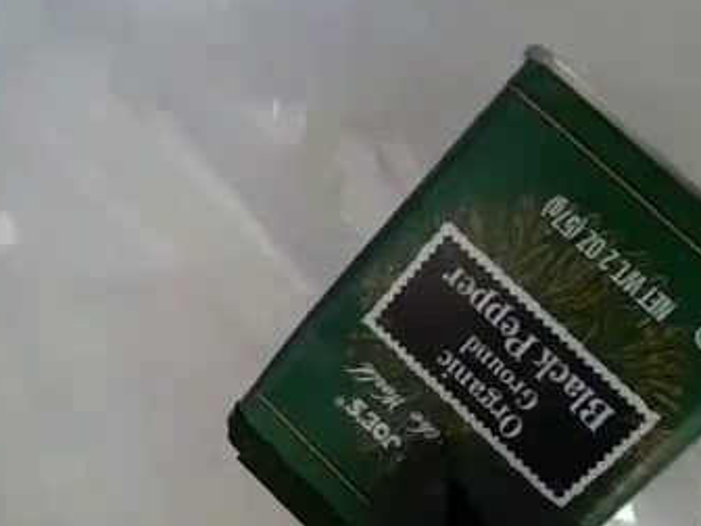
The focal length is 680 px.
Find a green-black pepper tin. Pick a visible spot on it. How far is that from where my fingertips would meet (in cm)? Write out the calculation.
Where the fingertips would meet: pixel (446, 470), depth ≈ 10.9 cm
Green-black pepper tin: pixel (543, 335), depth ≈ 10.0 cm
Forward = object depth − fingertip depth = 10.0 − 10.9 = -0.9 cm
Right of the fingertips ≈ 1.3 cm
Down from the fingertips ≈ -2.1 cm
Distance = √(forward² + right² + down²) = √((-0.9)² + 1.3² + (-2.1)²) = 2.6 cm
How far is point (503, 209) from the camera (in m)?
0.099
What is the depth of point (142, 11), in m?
0.133
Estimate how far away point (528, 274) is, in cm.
9.9
